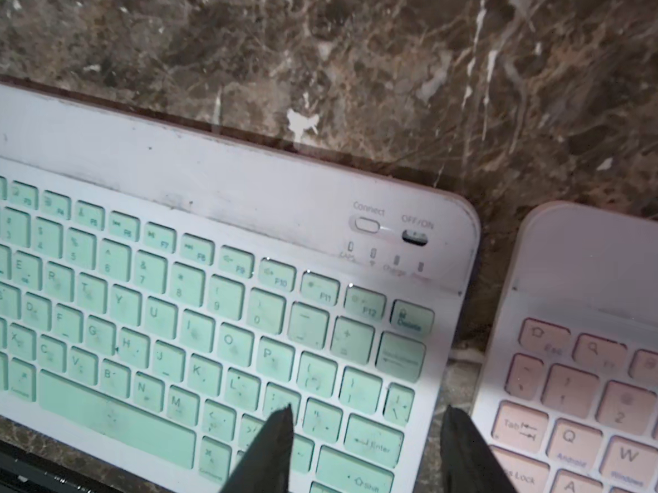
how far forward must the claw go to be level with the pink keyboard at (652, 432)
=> 1.5 cm
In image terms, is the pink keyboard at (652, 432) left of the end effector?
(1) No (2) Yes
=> (1) No
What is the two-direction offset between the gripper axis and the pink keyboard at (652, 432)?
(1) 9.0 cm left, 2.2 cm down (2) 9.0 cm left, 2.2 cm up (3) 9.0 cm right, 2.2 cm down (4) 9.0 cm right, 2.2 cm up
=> (3) 9.0 cm right, 2.2 cm down
